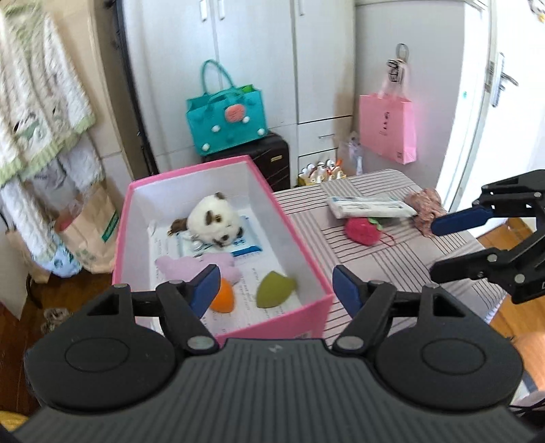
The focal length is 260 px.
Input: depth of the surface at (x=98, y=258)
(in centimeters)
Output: It's roughly 87.5 centimeters from the lens.
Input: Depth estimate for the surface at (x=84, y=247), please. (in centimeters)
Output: Looks like 81.7 centimeters.
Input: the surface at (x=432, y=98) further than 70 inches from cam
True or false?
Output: false
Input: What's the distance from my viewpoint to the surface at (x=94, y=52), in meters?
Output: It's about 0.695 meters away.
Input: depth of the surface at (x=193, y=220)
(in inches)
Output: It's roughly 13.2 inches from the lens.
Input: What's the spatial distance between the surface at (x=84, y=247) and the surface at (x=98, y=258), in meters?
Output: Roughly 0.082 meters.
